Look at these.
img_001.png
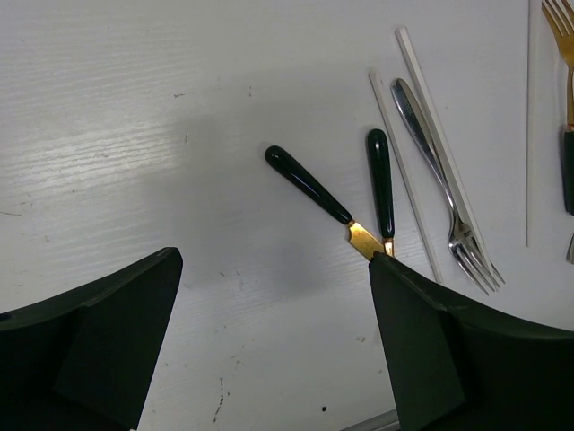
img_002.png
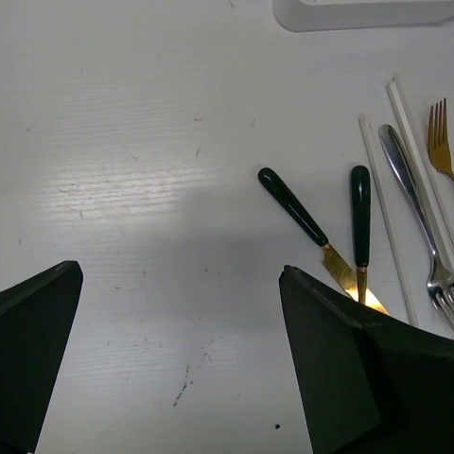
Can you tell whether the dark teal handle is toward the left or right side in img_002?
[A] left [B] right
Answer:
B
